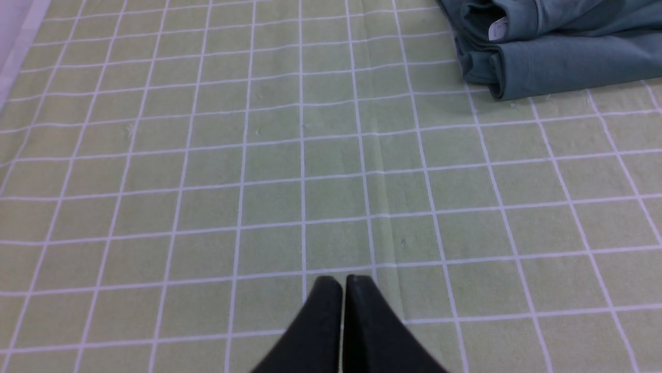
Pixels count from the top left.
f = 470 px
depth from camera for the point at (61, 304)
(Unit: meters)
0.319 meters
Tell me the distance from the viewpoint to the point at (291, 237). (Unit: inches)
13.2 inches
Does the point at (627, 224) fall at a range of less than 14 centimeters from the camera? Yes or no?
no
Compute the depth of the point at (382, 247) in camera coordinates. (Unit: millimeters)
325 millimeters
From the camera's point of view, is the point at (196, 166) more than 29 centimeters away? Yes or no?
yes
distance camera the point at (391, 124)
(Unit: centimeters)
38.7 centimeters
